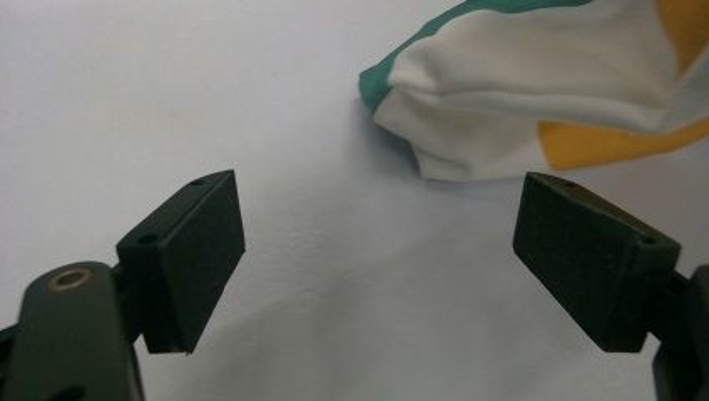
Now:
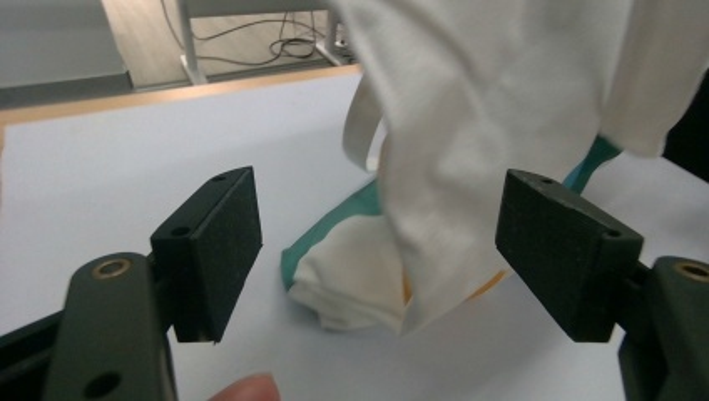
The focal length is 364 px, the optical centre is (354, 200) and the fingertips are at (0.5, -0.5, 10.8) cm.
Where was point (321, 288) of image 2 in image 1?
[432, 92]
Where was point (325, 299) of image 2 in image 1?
[433, 115]
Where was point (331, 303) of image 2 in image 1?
[445, 123]
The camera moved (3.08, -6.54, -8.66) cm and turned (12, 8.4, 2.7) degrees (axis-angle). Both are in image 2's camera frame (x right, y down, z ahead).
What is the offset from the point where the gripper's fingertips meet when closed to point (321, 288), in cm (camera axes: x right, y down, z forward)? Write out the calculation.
In image 1: (432, 92)
Lens distortion: small
Without the rotation = (432, 92) rotated by (-12, -8.4, -2.7) degrees = (372, 170)
Shift in y = 170 - 288 = -118 px
Pixels from centre = 170 - 200 = -30 px
Depth = (focal length · move down - pixels from centre · move ahead) / shift = (364 · (-6.54) - (-30) · (-8.66)) / (-118) = (-2380.56 - 259.8) / (-118) = -2640.36 / (-118) = 22.4 cm
Right of the camera = (x - centre x) · depth / focal length = (321 - 354) · 22.4 / 364 = -2.0 cm
Down from the camera = (y - centre y) · depth / focal length = (288 - 200) · 22.4 / 364 = 5.4 cm
From the fingertips = (right, down, depth) - fingertips = (-2.0, 5.4, 22.4) - (0.5, -0.5, 10.8) = (-2.5, 5.9, 11.6) cm
Is that point where the fingertips would close? no
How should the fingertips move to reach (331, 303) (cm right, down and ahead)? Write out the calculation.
In image 1: (445, 123)
Lens distortion: small
Without the rotation = (445, 123) rotated by (-12, -8.4, -2.7) degrees = (387, 199)
Shift in y = 199 - 303 = -104 px
Pixels from centre = 199 - 200 = -1 px
Depth = (focal length · move down - pixels from centre · move ahead) / shift = (364 · (-6.54) - (-1) · (-8.66)) / (-104) = (-2380.56 - 8.66) / (-104) = -2389.22 / (-104) = 23.0 cm
Right of the camera = (x - centre x) · depth / focal length = (331 - 354) · 23.0 / 364 = -1.5 cm
Down from the camera = (y - centre y) · depth / focal length = (303 - 200) · 23.0 / 364 = 6.5 cm
From the fingertips = (right, down, depth) - fingertips = (-1.5, 6.5, 23.0) - (0.5, -0.5, 10.8) = (-2.0, 7.0, 12.2) cm
Is that point where the fingertips would close? no
